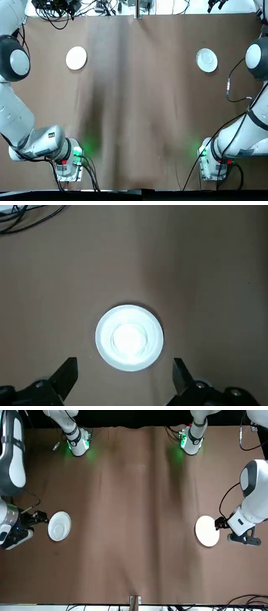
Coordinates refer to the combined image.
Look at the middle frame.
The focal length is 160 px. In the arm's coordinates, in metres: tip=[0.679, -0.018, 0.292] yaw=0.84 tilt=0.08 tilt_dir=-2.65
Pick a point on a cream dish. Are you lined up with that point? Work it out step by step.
Cream dish: pixel (129, 337)
Spot straight below the gripper: (141, 316)
Gap right in the picture ≈ -0.033 m
Gap up in the picture ≈ -0.061 m
Picture right, in the arm's axes = (cos(yaw), sin(yaw)) = (cos(0.84), sin(0.84)) = (0.667, 0.745)
Picture up, in the arm's axes = (-sin(yaw), cos(yaw)) = (-0.745, 0.667)
Move = gap right × picture right + gap up × picture up = -0.033 × (0.667, 0.745) + (-0.061) × (-0.745, 0.667) = (0.023, -0.065) m
Target = tip + move = (0.679, -0.018) + (0.023, -0.065) = (0.702, -0.083) m
Distance to move = √(0.023² + (-0.065)²) = 0.069 m
Lined up (within 0.02 m)? 0.069 ≥ 0.02, so no
